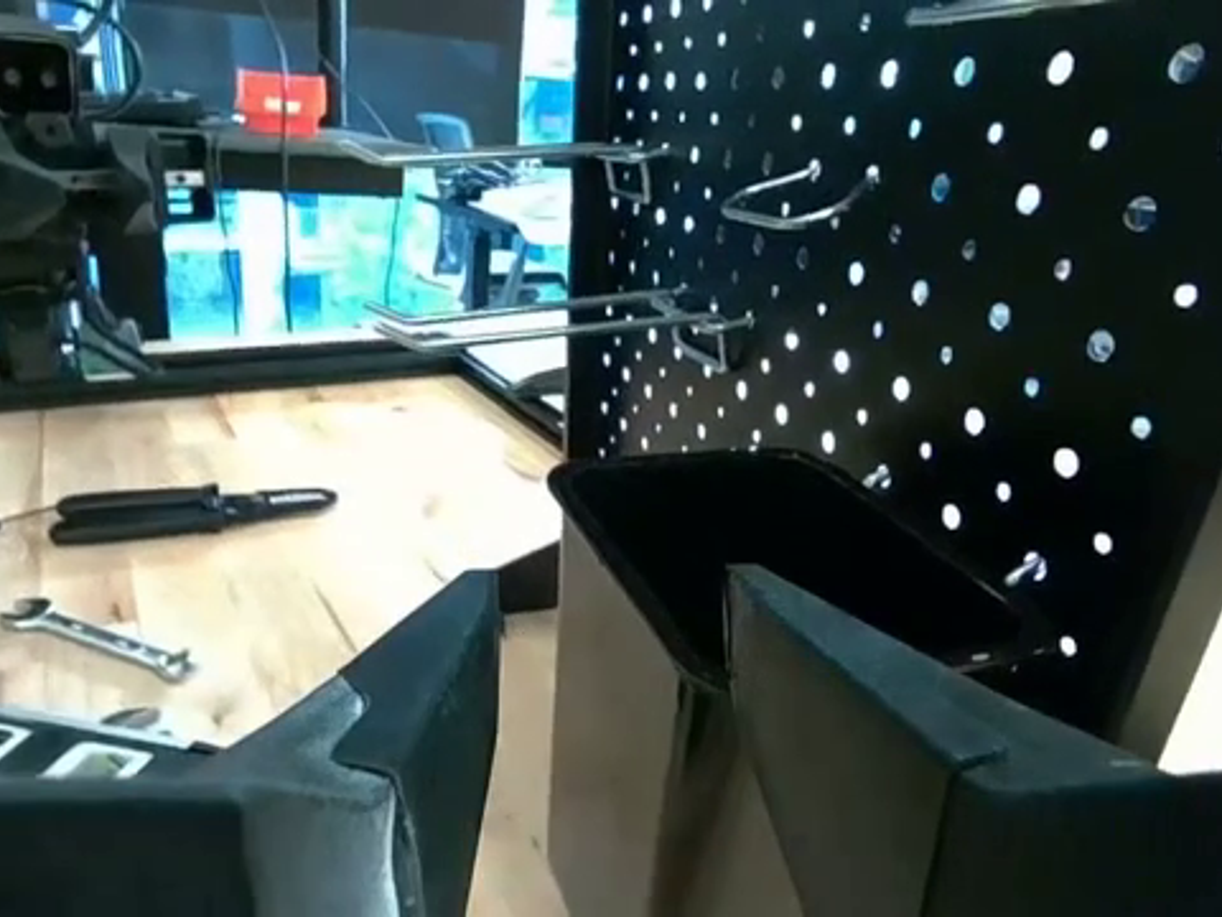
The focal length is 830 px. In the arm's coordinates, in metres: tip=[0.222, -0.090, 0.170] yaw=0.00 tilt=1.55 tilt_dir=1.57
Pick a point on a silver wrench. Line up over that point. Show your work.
Silver wrench: at (34, 615)
Going straight down, the gripper lands: below the image
Offset right in the image ≈ -0.247 m
Offset up in the image ≈ 0.251 m
Image right, in the arm's axes = (cos(yaw), sin(yaw)) = (cos(0.00), sin(0.00)) = (1.000, 0.000)
Image up, in the arm's axes = (-sin(yaw), cos(yaw)) = (0.000, 1.000)
Move = offset right · image right + offset up · image up = -0.247 · (1.000, 0.000) + 0.251 · (0.000, 1.000) = (-0.247, 0.251) m
Goal = tip + move = (0.222, -0.090) + (-0.247, 0.251) = (-0.025, 0.161) m
Distance to move = √((-0.247)² + 0.251²) = 0.352 m
Already lined up (within 0.02 m)? 0.352 ≥ 0.02, so no
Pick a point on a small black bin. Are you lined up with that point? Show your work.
Small black bin: at (663, 849)
Going straight down, the gripper lands: below the image
Offset right in the image ≈ 0.022 m
Offset up in the image ≈ 0.036 m
Image right, in the arm's axes = (cos(yaw), sin(yaw)) = (cos(0.00), sin(0.00)) = (1.000, 0.000)
Image up, in the arm's axes = (-sin(yaw), cos(yaw)) = (0.000, 1.000)
Move = offset right · image right + offset up · image up = 0.022 · (1.000, 0.000) + 0.036 · (0.000, 1.000) = (0.022, 0.036) m
Goal = tip + move = (0.222, -0.090) + (0.022, 0.036) = (0.244, -0.054) m
Distance to move = √(0.022² + 0.036²) = 0.042 m
Lined up (within 0.02 m)? 0.042 ≥ 0.02, so no
